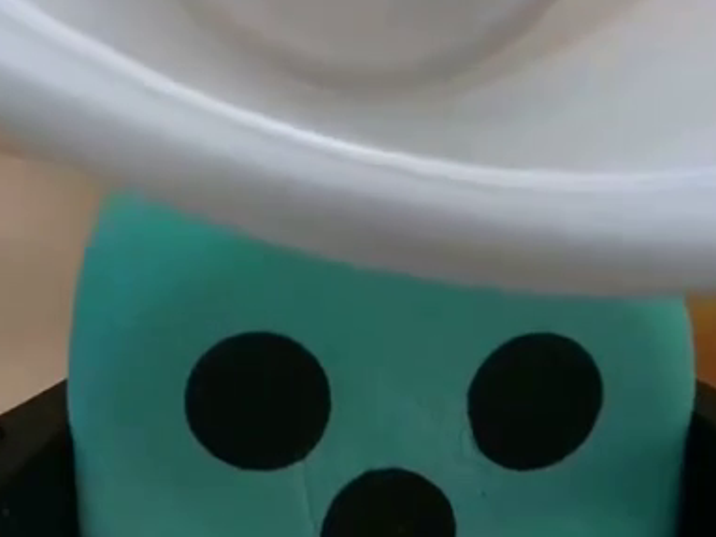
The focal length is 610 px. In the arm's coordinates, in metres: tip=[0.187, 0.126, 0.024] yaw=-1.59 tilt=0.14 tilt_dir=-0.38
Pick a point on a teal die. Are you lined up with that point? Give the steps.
Teal die: pixel (382, 433)
Going straight down, the gripper lands at: (354, 365)
Error right in the image ≈ -0.003 m
Error up in the image ≈ 0.008 m (as if seen from straight overhead; perspective puts the point's pixel below the landing spot)
Image right, in the arm's axes = (cos(yaw), sin(yaw)) = (cos(-1.59), sin(-1.59)) = (-0.019, -1.000)
Image up, in the arm's axes = (-sin(yaw), cos(yaw)) = (1.000, -0.019)
Move = error right × image right + error up × image up = -0.003 × (-0.019, -1.000) + 0.008 × (1.000, -0.019) = (0.008, 0.003) m
New position = tip + move = (0.187, 0.126) + (0.008, 0.003) = (0.195, 0.129) m
Length of the move = √(0.008² + 0.003²) = 0.009 m
Lined up (within 0.02 m)? 0.009 < 0.02, so yes
